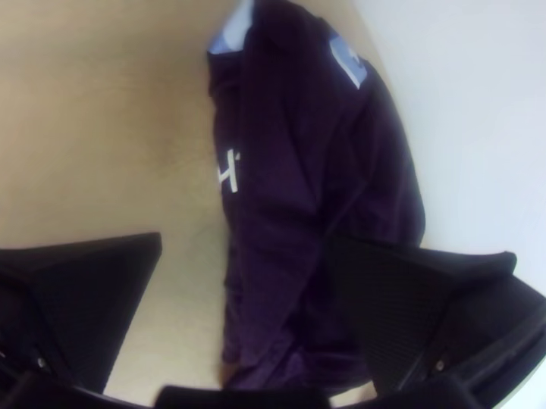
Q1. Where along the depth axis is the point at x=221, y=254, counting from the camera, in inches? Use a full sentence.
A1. The estimated depth of the point at x=221, y=254 from the camera is 6.7 inches.

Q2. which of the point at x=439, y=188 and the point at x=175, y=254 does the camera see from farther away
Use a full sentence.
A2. Of the point at x=439, y=188 and the point at x=175, y=254, the more remote from the camera is the point at x=439, y=188.

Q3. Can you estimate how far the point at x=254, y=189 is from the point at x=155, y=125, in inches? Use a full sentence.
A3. The point at x=254, y=189 lies at a distance from the point at x=155, y=125 of about 3.3 inches.

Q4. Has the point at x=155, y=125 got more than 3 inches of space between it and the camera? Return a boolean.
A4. true

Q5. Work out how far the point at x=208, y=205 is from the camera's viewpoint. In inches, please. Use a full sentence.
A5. Along the camera's viewing axis, the point at x=208, y=205 is 6.7 inches out.

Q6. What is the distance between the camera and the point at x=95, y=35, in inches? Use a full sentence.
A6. The distance from the camera to the point at x=95, y=35 is 4.9 inches.

